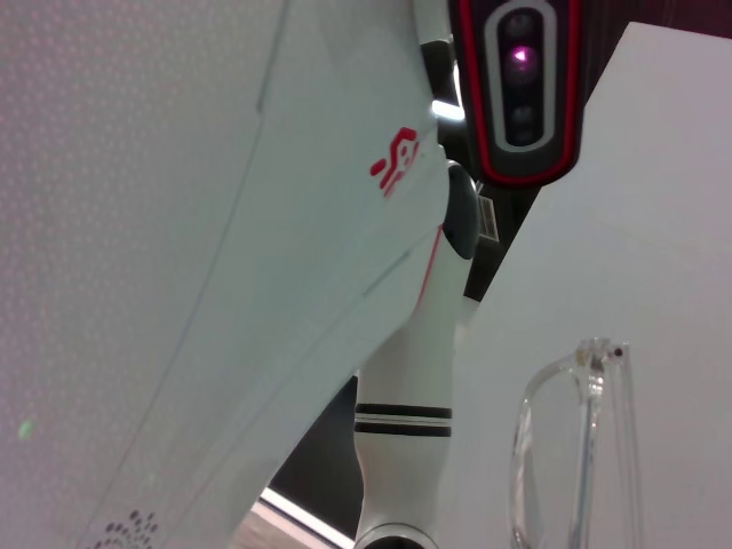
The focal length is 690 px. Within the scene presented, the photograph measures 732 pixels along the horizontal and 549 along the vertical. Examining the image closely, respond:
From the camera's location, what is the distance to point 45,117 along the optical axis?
0.149 metres

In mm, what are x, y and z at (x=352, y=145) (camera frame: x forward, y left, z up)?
(239, 7, 45)

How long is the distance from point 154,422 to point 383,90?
134mm

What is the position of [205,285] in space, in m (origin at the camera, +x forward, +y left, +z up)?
(0.212, 0.052, -0.003)

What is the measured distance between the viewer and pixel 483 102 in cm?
27.5

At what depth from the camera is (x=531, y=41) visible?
0.807 feet

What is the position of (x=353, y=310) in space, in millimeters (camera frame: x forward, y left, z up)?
(330, 10, -16)

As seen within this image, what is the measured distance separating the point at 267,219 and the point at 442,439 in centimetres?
28.9

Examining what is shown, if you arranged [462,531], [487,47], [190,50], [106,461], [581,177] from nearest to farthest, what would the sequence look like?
[190,50], [106,461], [487,47], [462,531], [581,177]

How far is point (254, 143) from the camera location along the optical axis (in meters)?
0.202

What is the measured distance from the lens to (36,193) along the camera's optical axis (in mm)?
154

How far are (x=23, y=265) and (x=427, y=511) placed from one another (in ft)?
1.182

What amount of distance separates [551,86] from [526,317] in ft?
2.042

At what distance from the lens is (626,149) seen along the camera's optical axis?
90.7cm

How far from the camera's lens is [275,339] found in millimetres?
268

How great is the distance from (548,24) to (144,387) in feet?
0.585

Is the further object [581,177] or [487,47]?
[581,177]

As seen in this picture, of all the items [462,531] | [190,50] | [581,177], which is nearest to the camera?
[190,50]

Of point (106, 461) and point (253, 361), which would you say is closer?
point (106, 461)

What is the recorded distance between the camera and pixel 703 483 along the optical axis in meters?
0.738

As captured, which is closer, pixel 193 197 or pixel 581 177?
pixel 193 197

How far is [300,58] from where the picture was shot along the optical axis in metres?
0.203

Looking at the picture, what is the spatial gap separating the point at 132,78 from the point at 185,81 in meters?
0.016
